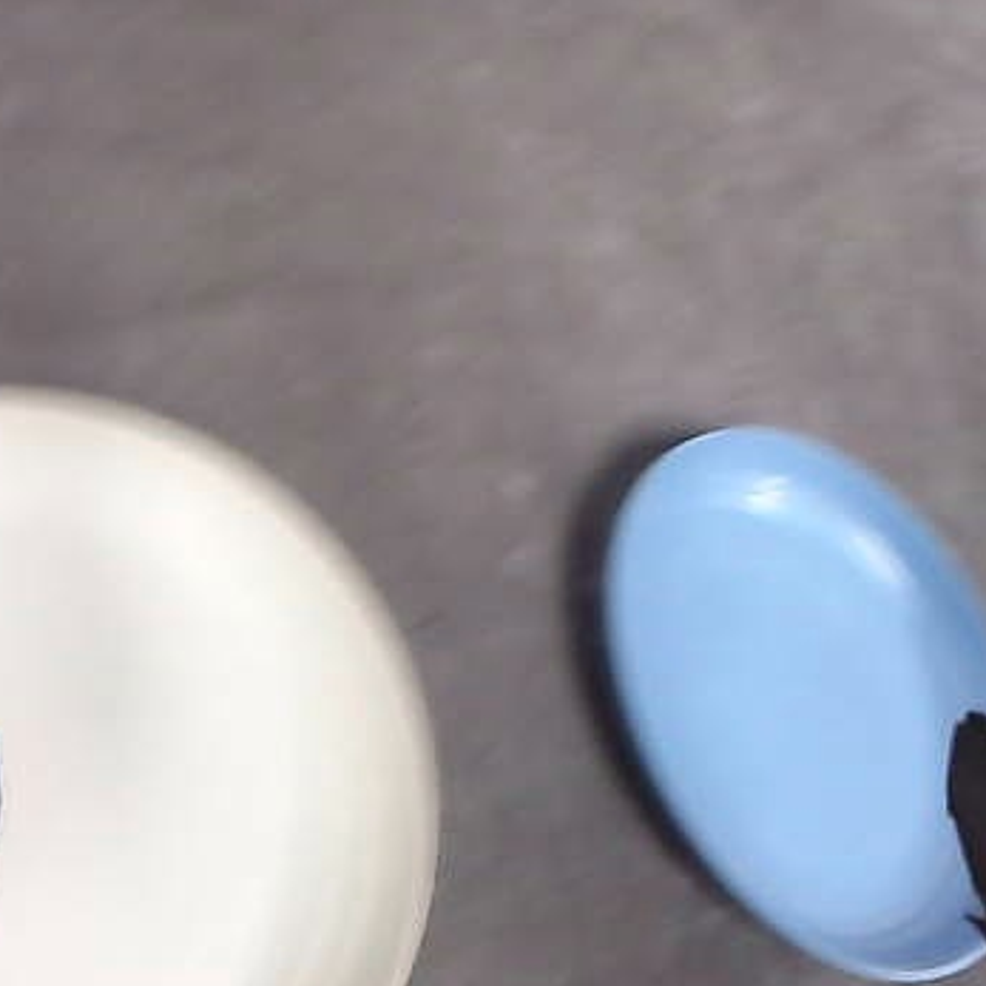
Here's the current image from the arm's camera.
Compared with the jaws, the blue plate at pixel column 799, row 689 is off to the right.
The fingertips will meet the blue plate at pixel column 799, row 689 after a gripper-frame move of 117 mm to the right, 179 mm down and 310 mm forward.
